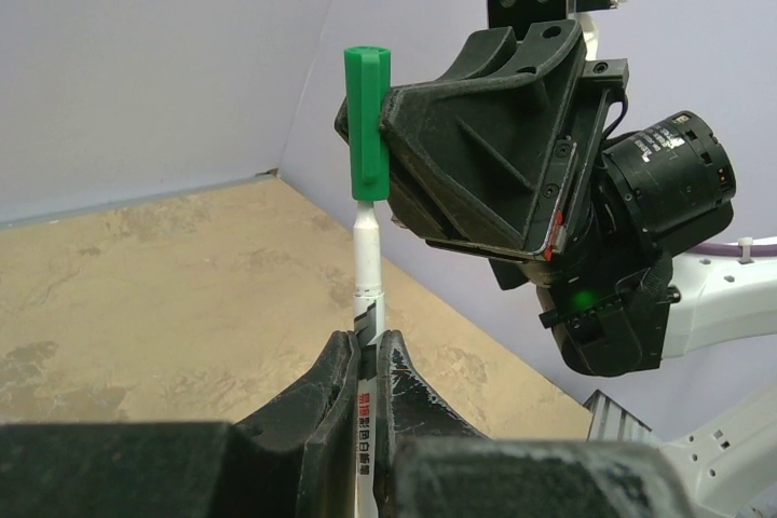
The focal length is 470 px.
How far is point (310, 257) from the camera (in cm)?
74.3
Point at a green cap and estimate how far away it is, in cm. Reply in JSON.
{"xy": [365, 58], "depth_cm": 11.9}
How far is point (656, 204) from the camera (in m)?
0.232
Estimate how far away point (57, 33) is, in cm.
49.5
